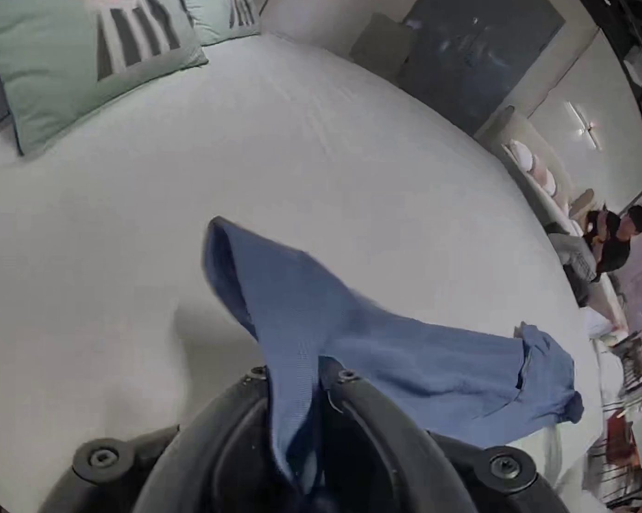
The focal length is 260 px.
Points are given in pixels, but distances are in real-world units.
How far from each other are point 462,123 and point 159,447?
340.7 centimetres

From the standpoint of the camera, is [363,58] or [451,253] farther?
[363,58]

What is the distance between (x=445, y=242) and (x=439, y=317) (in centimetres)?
15.3

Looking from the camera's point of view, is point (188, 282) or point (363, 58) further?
point (363, 58)

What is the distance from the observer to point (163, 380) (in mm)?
148

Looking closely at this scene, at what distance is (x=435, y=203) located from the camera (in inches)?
18.13

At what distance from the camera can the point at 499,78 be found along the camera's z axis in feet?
6.54

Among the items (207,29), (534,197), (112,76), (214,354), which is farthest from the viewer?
(534,197)

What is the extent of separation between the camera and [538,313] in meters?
0.45

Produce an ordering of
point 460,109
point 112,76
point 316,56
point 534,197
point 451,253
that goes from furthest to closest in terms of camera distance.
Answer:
point 460,109, point 534,197, point 316,56, point 451,253, point 112,76

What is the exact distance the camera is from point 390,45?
4.648ft

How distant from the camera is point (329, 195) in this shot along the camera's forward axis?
331mm

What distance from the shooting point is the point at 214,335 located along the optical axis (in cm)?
18.3

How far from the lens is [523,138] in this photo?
224.9 cm

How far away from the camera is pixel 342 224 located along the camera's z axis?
1.019 feet

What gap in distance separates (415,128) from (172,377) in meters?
0.84

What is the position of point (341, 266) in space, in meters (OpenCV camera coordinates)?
(0.021, 0.010, 0.274)

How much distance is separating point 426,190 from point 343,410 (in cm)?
48.1

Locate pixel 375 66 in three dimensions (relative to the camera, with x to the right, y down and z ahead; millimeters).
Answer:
(397, -1344, 1520)

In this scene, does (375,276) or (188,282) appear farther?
(375,276)

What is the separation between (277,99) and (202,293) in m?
0.41

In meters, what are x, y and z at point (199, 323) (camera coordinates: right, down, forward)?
(-0.092, 0.051, 0.182)

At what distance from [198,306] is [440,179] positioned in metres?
0.56
